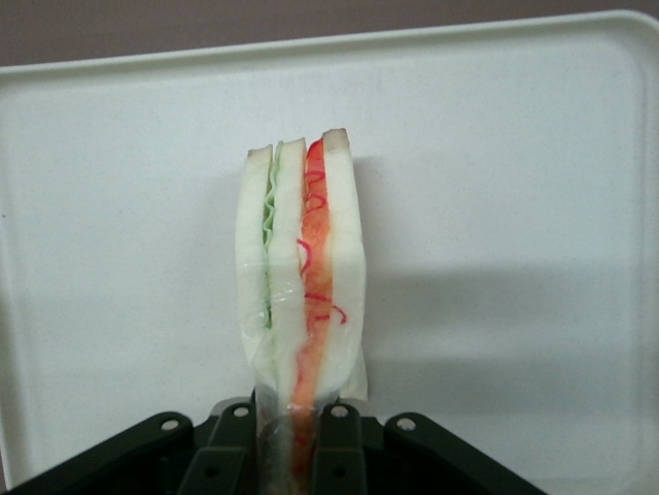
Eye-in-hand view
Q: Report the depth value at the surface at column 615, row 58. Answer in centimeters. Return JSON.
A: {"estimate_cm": 20.4}
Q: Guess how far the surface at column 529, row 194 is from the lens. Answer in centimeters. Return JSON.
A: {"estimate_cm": 21.3}
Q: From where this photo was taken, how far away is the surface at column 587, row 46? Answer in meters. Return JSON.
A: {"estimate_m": 0.204}
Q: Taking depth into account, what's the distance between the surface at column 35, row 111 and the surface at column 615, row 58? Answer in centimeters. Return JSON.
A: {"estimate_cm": 31.3}
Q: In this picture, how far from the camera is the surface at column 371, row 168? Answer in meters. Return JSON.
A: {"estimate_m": 0.216}
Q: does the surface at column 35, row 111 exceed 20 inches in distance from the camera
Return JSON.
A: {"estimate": false}
